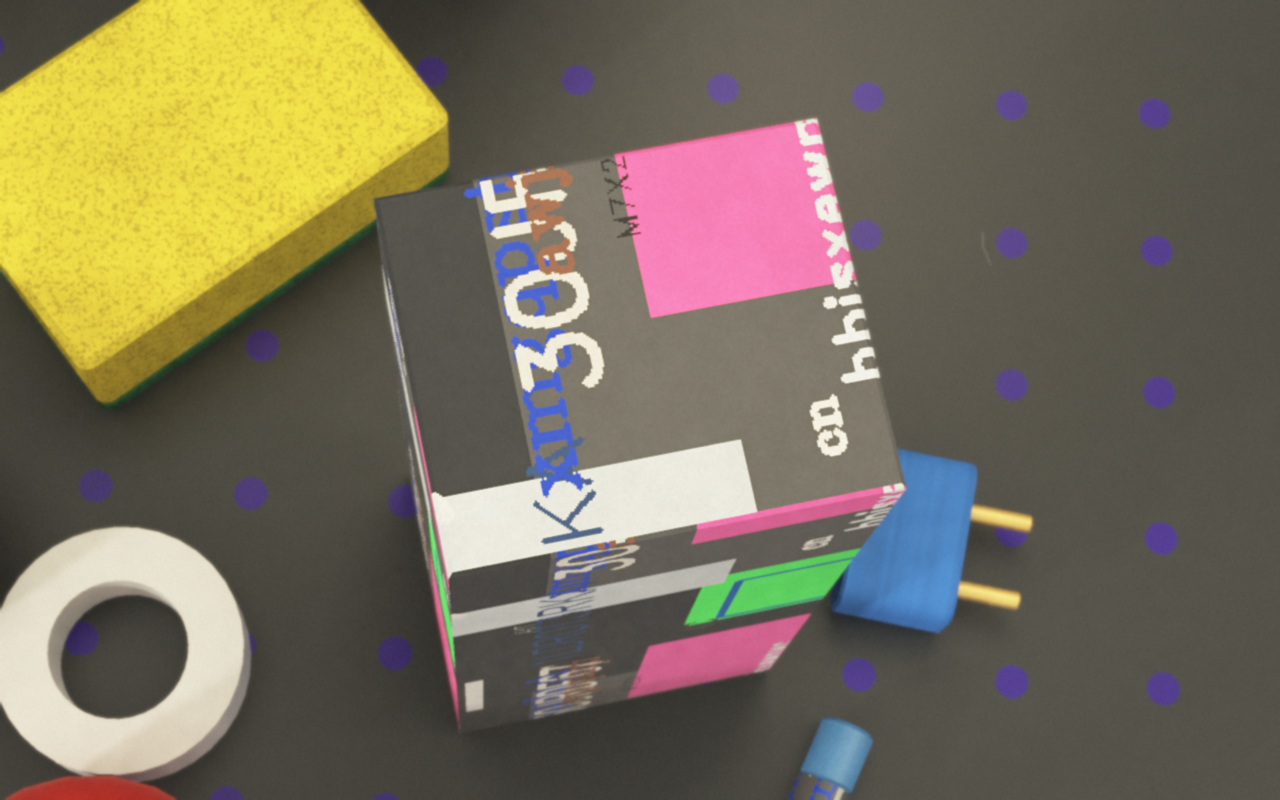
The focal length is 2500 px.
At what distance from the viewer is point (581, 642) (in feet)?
1.61

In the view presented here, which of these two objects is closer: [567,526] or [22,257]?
[567,526]

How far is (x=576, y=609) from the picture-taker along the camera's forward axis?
1.474 feet

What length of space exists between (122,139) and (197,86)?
21 mm

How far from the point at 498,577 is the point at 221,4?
0.24 m

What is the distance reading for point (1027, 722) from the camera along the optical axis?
0.60m

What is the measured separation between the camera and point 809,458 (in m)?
0.40

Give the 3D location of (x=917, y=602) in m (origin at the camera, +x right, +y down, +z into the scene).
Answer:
(0.065, 0.047, 0.583)

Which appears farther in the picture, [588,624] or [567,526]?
[588,624]

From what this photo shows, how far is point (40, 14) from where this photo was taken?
62.9 centimetres

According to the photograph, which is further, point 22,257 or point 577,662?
point 22,257

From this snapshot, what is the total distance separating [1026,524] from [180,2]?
23.6 centimetres

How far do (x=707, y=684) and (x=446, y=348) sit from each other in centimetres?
21.4

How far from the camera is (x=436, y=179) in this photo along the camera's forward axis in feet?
2.03

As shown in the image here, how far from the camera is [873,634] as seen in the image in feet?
1.98

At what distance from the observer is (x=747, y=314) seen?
407 mm

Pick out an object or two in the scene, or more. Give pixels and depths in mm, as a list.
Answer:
- charger (923,550): 585 mm
- box (633,416): 401 mm

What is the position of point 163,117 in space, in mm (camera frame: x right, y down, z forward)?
(-111, -66, 581)
